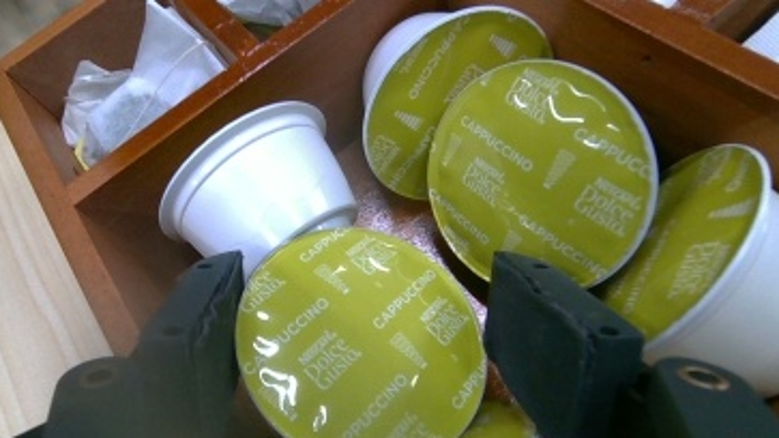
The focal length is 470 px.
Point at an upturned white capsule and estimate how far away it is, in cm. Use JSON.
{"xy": [254, 194], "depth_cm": 10.8}
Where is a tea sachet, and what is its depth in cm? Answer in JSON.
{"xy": [134, 82], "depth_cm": 14.6}
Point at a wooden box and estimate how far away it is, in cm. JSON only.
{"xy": [41, 162], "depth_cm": 12.0}
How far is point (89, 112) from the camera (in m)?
0.149
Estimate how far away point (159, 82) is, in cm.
13.9
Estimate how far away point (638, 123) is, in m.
0.090
